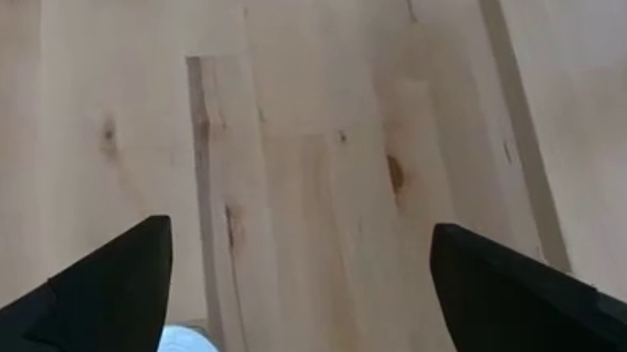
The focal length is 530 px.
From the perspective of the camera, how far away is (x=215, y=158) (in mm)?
324

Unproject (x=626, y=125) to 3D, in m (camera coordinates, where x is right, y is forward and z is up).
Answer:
(0.134, 0.241, 0.022)

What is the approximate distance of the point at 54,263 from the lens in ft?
0.90

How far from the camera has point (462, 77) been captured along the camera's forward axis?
41.2cm

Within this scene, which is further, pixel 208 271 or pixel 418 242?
pixel 418 242

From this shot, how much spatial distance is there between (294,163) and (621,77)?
18.0 cm

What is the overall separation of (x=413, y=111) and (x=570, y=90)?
156 mm

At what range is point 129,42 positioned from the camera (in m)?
0.33

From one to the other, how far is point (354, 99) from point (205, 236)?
5.64 inches

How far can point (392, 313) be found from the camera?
337mm

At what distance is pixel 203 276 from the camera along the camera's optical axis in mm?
302

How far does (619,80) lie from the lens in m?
0.25

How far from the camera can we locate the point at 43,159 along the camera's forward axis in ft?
0.94

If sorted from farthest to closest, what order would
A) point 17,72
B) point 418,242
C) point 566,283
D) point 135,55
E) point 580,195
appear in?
point 418,242
point 135,55
point 17,72
point 580,195
point 566,283

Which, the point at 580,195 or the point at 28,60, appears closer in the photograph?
the point at 580,195

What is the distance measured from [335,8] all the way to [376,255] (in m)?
0.18

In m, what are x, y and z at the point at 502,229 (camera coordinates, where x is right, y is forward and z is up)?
(0.130, 0.384, -0.037)

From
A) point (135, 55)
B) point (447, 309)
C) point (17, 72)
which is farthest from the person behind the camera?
point (135, 55)

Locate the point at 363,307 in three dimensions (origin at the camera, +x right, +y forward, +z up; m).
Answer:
(0.029, 0.331, -0.080)

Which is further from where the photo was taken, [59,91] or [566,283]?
[59,91]

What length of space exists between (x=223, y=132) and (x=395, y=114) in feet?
0.41

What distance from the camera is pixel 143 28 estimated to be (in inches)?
13.03
